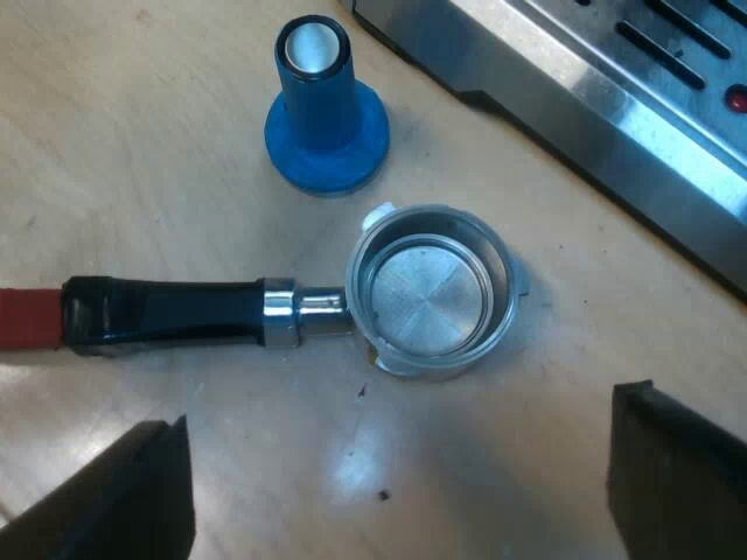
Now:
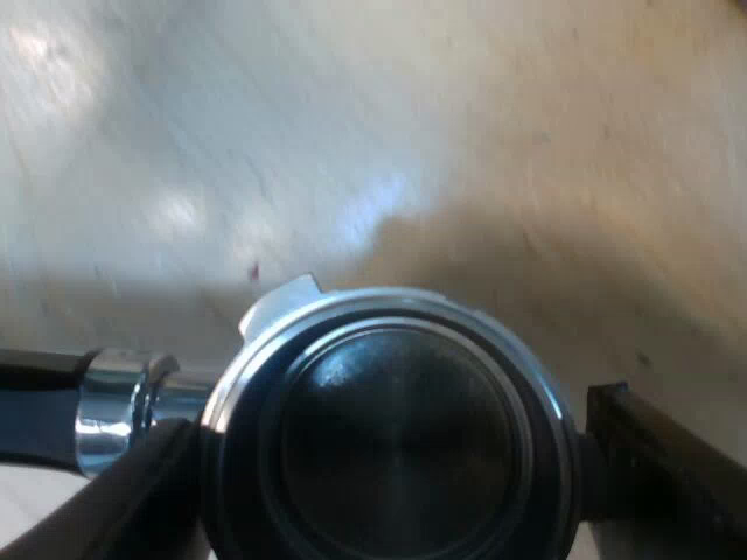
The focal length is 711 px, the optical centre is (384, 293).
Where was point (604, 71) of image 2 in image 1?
[581, 267]
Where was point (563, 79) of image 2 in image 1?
[557, 271]
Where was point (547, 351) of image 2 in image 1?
[565, 445]
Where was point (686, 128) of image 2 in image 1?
[634, 301]
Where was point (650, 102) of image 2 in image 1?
[610, 285]
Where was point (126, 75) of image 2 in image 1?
[284, 264]
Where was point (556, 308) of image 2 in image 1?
[567, 414]
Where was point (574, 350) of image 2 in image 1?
[583, 444]
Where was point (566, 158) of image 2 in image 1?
[564, 317]
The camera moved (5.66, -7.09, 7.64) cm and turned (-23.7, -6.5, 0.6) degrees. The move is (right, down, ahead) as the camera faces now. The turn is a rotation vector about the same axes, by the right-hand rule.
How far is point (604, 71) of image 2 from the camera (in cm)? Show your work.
Same point in image 1: (581, 267)
Lens distortion: small
Corrected for the turn = (581, 267) rotated by (23.7, 6.5, -0.6) degrees = (698, -62)
Parallax in y = -62 - 71 = -133 px
Pixels from centre = -62 - 293 = -355 px
Depth = (focal length × move down - pixels from centre × move ahead) / parallax = (711 × (-7.09) - (-355) × 7.64) / (-133) = (-5040.99 - (-2712.2)) / (-133) = -2328.79 / (-133) = 17.5 cm
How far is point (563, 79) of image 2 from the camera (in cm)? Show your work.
Same point in image 1: (557, 271)
Lens distortion: small
Corrected for the turn = (557, 271) rotated by (23.7, 6.5, -0.6) degrees = (669, -56)
Parallax in y = -56 - 79 = -135 px
Pixels from centre = -56 - 293 = -349 px
Depth = (focal length × move down - pixels from centre × move ahead) / parallax = (711 × (-7.09) - (-349) × 7.64) / (-135) = (-5040.99 - (-2666.36)) / (-135) = -2374.63 / (-135) = 17.6 cm
